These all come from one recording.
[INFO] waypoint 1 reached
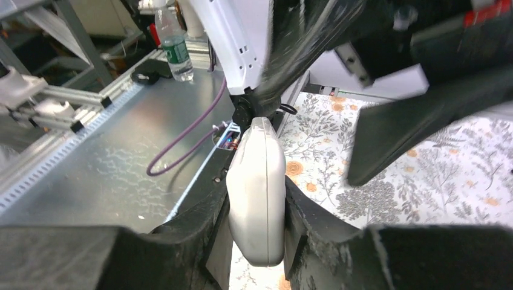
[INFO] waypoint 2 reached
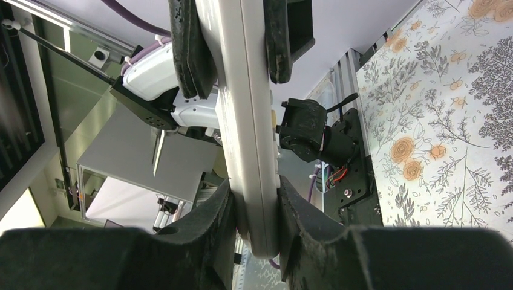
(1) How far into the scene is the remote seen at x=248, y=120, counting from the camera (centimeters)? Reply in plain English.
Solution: Roughly 9 centimeters.
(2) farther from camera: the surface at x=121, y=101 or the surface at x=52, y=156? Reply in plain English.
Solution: The surface at x=52, y=156 is more distant.
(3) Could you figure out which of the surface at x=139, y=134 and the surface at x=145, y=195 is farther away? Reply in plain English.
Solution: That would be the surface at x=145, y=195.
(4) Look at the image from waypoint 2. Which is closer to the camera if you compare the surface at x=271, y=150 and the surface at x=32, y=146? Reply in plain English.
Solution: The surface at x=271, y=150 is nearer.
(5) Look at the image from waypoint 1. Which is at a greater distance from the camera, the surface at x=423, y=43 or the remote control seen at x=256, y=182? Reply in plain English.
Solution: The surface at x=423, y=43 sits farther back.
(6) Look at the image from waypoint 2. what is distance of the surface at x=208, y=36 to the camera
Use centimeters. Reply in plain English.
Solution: That's 9 centimeters.
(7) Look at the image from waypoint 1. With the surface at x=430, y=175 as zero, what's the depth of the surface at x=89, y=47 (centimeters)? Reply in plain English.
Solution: It's 157 centimeters deeper.
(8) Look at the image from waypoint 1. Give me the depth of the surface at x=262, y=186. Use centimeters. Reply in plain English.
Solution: Looks like 9 centimeters.
